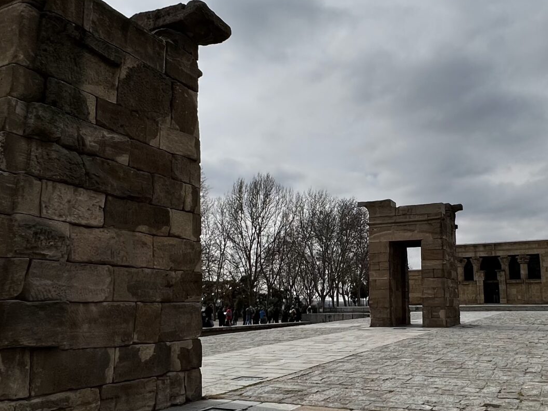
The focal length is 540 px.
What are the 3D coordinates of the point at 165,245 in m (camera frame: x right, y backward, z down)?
(-1.12, -5.95, 0.44)

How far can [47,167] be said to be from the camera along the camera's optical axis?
4.78 meters

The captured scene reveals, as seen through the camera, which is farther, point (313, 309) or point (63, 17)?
point (313, 309)

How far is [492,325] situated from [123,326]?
16.2m

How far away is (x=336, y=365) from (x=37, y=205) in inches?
228

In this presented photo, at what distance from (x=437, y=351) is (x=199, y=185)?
6674 mm

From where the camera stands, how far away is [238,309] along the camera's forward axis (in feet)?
107

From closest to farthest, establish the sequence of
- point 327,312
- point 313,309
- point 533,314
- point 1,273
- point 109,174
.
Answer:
point 1,273, point 109,174, point 533,314, point 327,312, point 313,309

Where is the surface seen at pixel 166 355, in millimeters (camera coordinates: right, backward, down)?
(-1090, -5809, 1579)

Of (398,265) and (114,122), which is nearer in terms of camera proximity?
(114,122)

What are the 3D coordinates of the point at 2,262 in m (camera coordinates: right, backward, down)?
(-2.03, -4.37, 0.44)

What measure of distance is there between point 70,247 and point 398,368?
5.56 m

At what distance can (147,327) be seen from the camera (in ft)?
18.4

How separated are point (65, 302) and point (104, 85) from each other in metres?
2.09

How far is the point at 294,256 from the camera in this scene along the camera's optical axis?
3411 cm

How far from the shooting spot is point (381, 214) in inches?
743

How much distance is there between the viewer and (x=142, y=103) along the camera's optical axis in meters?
5.89

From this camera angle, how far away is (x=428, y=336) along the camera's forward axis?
14322 mm

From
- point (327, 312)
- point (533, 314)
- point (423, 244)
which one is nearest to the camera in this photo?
point (423, 244)

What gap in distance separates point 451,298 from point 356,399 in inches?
531

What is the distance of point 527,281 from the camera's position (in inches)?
1380

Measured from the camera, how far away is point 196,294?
20.5 ft
